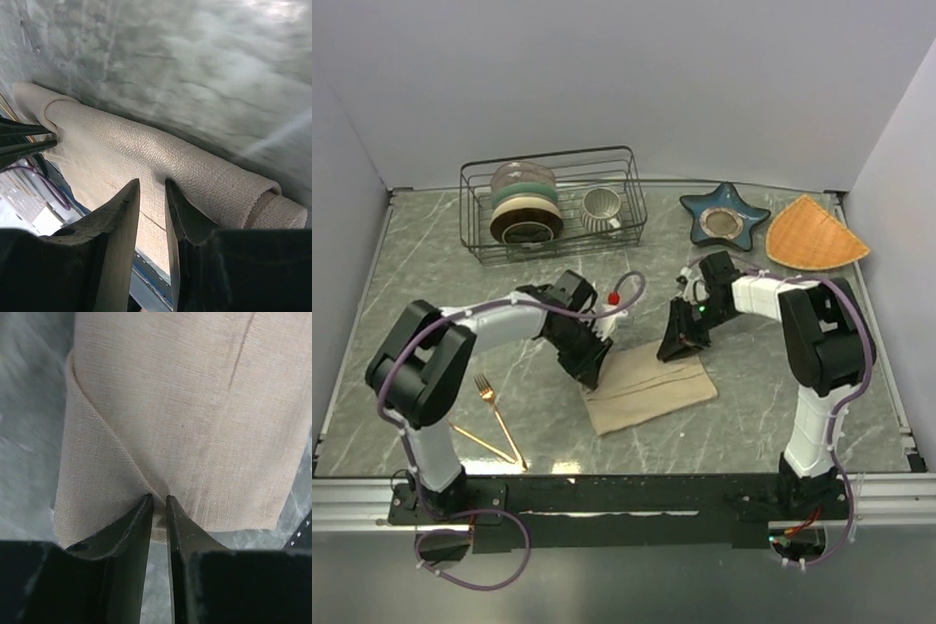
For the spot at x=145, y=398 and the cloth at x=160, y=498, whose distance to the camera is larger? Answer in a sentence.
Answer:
The cloth at x=160, y=498 is further away.
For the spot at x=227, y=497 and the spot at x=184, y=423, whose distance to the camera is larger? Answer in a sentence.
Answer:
The spot at x=227, y=497 is further away.
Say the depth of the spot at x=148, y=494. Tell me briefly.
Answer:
Somewhere near 14.3 centimetres.
